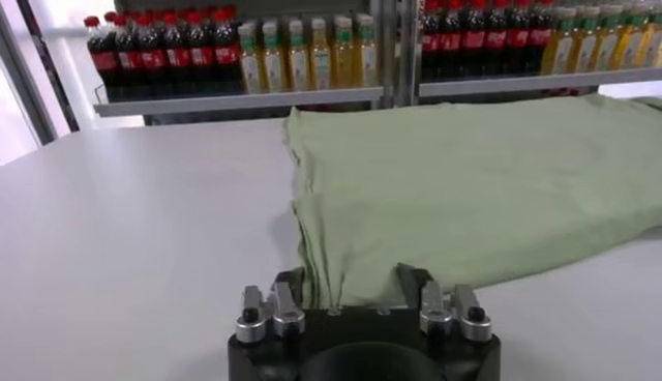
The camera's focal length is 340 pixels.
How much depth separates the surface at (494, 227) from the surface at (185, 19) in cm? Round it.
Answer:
70 cm
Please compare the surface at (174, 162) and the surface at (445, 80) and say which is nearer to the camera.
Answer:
The surface at (174, 162)
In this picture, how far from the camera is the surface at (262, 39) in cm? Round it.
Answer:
104 cm
